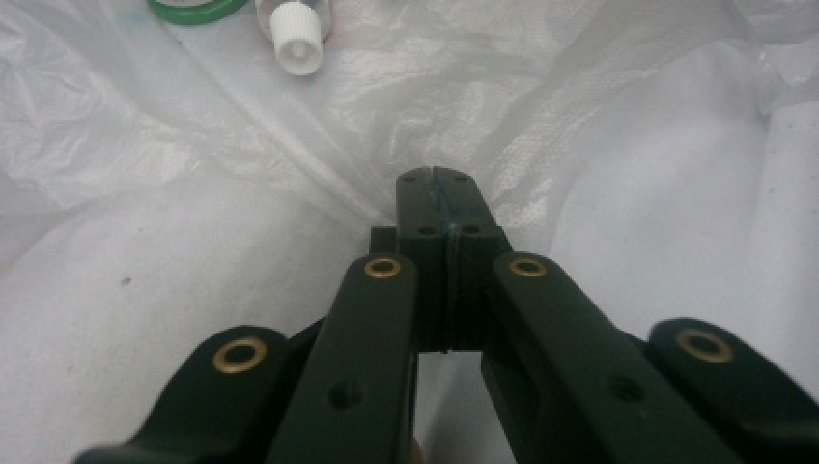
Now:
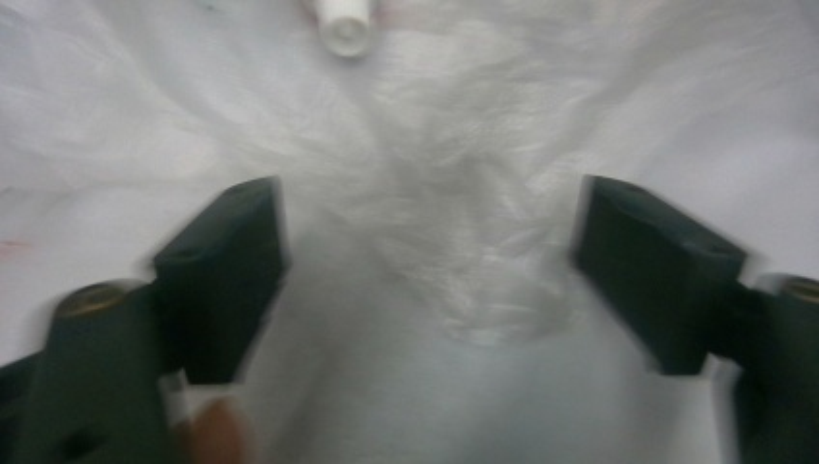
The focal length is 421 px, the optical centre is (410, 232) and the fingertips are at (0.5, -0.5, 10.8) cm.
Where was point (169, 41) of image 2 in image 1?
[144, 68]
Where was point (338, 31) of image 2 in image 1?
[292, 53]
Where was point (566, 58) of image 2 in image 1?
[503, 67]
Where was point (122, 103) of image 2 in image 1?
[105, 127]
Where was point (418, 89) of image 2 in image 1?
[371, 101]
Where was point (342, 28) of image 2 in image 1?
[295, 49]
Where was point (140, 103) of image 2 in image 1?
[122, 122]
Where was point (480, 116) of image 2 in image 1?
[424, 122]
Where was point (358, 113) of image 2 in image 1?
[316, 125]
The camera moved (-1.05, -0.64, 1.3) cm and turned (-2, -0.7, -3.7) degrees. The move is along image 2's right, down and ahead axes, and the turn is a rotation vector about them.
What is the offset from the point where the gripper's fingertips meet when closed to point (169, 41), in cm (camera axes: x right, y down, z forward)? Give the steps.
In image 1: (144, 68)
Lens distortion: small
Without the rotation = (144, 68) rotated by (2, 0.7, 3.7) degrees = (159, 35)
Parallax in x = 159 - 169 = -10 px
Pixels from centre = 159 - 410 = -251 px
Depth = (focal length · move right - pixels from centre · move ahead) / parallax = (421 · (-1.05) - (-251) · 1.3) / (-10) = (-442.05 - (-326.3)) / (-10) = -115.75 / (-10) = 11.6 cm
Right of the camera = (x - centre x) · depth / focal length = (169 - 410) · 11.6 / 421 = -6.6 cm
Down from the camera = (y - centre y) · depth / focal length = (41 - 232) · 11.6 / 421 = -5.3 cm
From the fingertips = (right, down, depth) - fingertips = (-6.6, -5.3, 11.6) - (0.5, -0.5, 10.8) = (-7.1, -4.8, 0.8) cm
Between the fingers? no
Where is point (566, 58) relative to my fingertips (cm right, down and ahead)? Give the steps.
In image 1: (503, 67)
Lens distortion: small
Without the rotation = (503, 67) rotated by (2, 0.7, 3.7) degrees = (521, 56)
Parallax in x = 521 - 566 = -45 px
Pixels from centre = 521 - 410 = 111 px
Depth = (focal length · move right - pixels from centre · move ahead) / parallax = (421 · (-1.05) - 111 · 1.3) / (-45) = (-442.05 - 144.3) / (-45) = -586.35 / (-45) = 13.0 cm
Right of the camera = (x - centre x) · depth / focal length = (566 - 410) · 13.0 / 421 = 4.8 cm
Down from the camera = (y - centre y) · depth / focal length = (58 - 232) · 13.0 / 421 = -5.4 cm
From the fingertips = (right, down, depth) - fingertips = (4.8, -5.4, 13.0) - (0.5, -0.5, 10.8) = (4.3, -4.9, 2.2) cm
Between the fingers? no
